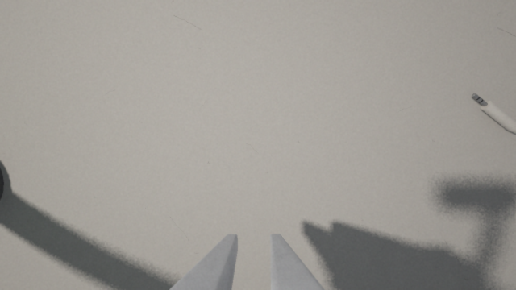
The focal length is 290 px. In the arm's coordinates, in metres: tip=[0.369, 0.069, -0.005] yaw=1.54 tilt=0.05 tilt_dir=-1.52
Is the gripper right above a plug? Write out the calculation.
Plug: pixel (497, 113)
Going straight down, the gripper lands at: (263, 188)
Gap right in the picture ~ 0.191 m
Gap up in the picture ~ 0.067 m
Picture right, in the arm's axes = (cos(yaw), sin(yaw)) = (cos(1.54), sin(1.54)) = (0.031, 1.000)
Picture up, in the arm's axes = (-sin(yaw), cos(yaw)) = (-1.000, 0.031)
Move = gap right * picture right + gap up * picture up = 0.191 * (0.031, 1.000) + 0.067 * (-1.000, 0.031) = (-0.061, 0.193) m
Target = tip + move = (0.369, 0.069) + (-0.061, 0.193) = (0.308, 0.262) m
Distance to move = sqrt((-0.061)**2 + 0.193**2) = 0.202 m
Lined up (within 0.02 m)? 0.202 >= 0.02, so no
